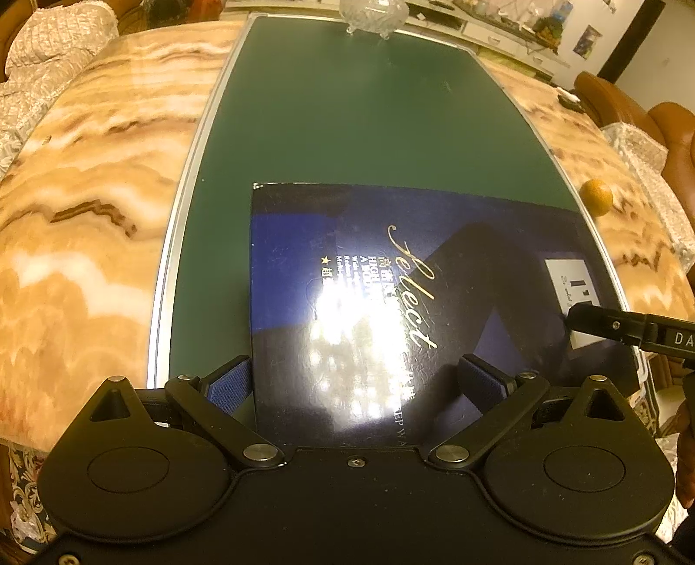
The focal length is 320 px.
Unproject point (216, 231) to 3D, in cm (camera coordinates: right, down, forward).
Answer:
(-12.2, -4.3, 26.7)

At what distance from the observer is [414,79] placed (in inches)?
19.07

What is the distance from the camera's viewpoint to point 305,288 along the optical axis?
143 mm

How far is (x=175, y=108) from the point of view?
35.2 centimetres

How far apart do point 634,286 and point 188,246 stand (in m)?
0.637

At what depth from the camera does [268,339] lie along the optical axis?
0.130 meters

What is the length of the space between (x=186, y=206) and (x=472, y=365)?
273mm

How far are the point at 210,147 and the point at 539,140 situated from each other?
54.6 cm

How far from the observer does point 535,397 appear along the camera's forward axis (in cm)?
7.9

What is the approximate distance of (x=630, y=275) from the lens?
411mm

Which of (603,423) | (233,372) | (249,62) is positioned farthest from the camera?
(249,62)

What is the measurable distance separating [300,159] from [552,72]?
2569 millimetres

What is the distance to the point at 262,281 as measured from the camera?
0.463 feet

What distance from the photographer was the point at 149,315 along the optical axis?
0.749ft

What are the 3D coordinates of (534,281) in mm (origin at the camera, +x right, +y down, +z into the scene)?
(110, 1, 180)

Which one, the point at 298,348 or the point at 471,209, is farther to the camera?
the point at 471,209

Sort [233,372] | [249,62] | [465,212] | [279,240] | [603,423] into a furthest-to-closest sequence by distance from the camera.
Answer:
[249,62] > [465,212] > [279,240] > [233,372] > [603,423]

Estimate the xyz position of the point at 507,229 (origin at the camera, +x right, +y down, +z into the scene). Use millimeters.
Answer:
(98, -33, 191)

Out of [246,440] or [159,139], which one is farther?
[159,139]

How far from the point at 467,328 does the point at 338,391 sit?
7.2 centimetres

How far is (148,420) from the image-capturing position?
6.3 cm

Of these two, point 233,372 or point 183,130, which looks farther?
point 183,130

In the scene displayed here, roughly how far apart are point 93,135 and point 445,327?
0.484 m
